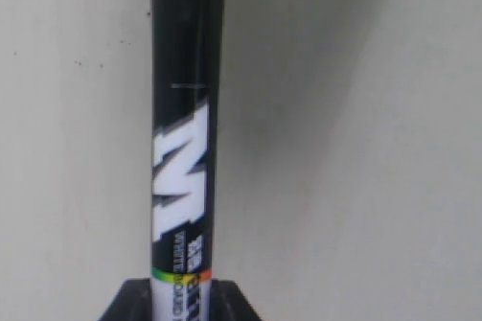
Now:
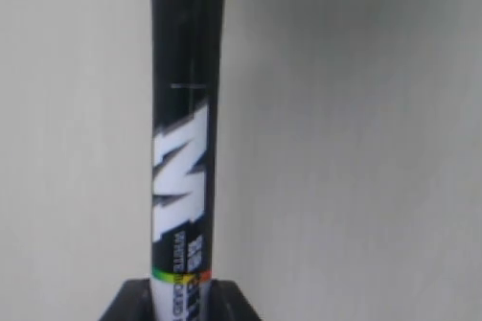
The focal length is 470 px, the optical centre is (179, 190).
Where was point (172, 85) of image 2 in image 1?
moved
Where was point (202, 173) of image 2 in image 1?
moved
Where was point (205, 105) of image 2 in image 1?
moved
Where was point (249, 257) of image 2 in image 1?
out of view
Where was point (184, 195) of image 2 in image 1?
moved
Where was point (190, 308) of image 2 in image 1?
moved
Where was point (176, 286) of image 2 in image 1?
moved
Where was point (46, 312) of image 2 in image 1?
out of view
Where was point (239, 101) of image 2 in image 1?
out of view
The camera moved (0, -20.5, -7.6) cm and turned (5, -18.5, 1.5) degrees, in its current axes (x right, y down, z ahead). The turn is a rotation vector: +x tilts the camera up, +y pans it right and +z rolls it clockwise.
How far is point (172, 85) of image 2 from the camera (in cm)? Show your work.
In image 1: it moved, so can't triangulate
Estimated depth ~ 8.5 cm
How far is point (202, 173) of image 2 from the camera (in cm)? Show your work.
In image 1: it moved, so can't triangulate
Estimated depth ~ 9.0 cm
